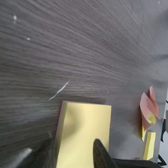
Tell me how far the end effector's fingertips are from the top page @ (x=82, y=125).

1.9 centimetres.

